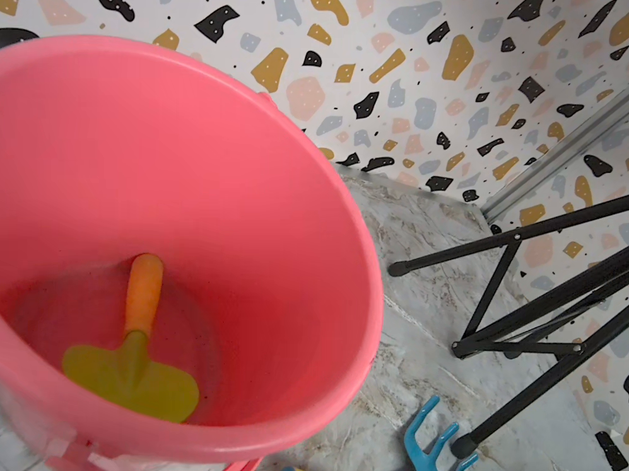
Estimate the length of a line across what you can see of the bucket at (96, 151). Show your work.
True size ≈ 19.3 cm
Edge pixels: (22, 43), (266, 454)
Size in pixels = √((266 − 22)² + (454 − 43)²) = 478 px
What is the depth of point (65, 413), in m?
0.127
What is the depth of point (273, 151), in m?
0.274
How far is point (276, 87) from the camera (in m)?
0.525
